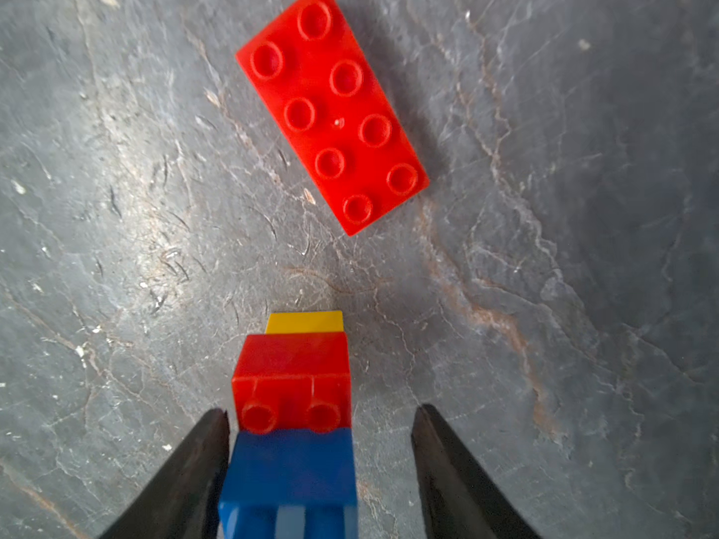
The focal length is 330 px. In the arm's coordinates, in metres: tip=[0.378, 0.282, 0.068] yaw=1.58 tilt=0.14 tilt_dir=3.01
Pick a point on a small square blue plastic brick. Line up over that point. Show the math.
Small square blue plastic brick: at (288, 496)
Where the gripper would land: (321, 438)
Offset right in the image ≈ -0.008 m
Offset up in the image ≈ 0.004 m
Image right, in the arm's axes = (cos(yaw), sin(yaw)) = (cos(1.58), sin(1.58)) = (-0.009, 1.000)
Image up, in the arm's axes = (-sin(yaw), cos(yaw)) = (-1.000, -0.009)
Move = offset right * image right + offset up * image up = -0.008 * (-0.009, 1.000) + 0.004 * (-1.000, -0.009) = (-0.004, -0.008) m
Goal = tip + move = (0.378, 0.282) + (-0.004, -0.008) = (0.374, 0.274) m
Distance to move = sqrt((-0.004)^2 + (-0.008)^2) = 0.009 m
Already lined up (within 0.02 m)? 0.009 < 0.02, so yes
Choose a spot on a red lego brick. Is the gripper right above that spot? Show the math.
Red lego brick: at (304, 63)
Where the gripper would land: (321, 438)
Offset right in the image ≈ -0.005 m
Offset up in the image ≈ 0.094 m
Image right, in the arm's axes = (cos(yaw), sin(yaw)) = (cos(1.58), sin(1.58)) = (-0.009, 1.000)
Image up, in the arm's axes = (-sin(yaw), cos(yaw)) = (-1.000, -0.009)
Move = offset right * image right + offset up * image up = -0.005 * (-0.009, 1.000) + 0.094 * (-1.000, -0.009) = (-0.094, -0.006) m
Goal = tip + move = (0.378, 0.282) + (-0.094, -0.006) = (0.284, 0.276) m
Distance to move = sqrt((-0.094)^2 + (-0.006)^2) = 0.094 m
Lined up (within 0.02 m)? 0.094 >= 0.02, so no
